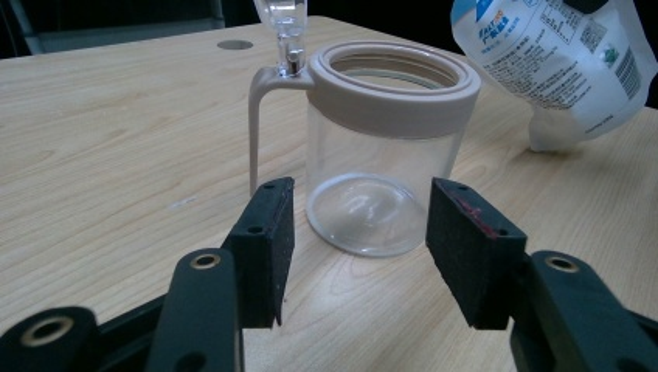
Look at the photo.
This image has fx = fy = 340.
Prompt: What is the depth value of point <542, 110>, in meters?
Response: 0.255 meters.

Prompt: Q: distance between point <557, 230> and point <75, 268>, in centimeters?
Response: Around 27.6 centimeters.

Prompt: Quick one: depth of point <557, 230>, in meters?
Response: Somewhere near 0.212 meters.

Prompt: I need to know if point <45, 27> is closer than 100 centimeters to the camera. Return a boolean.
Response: False

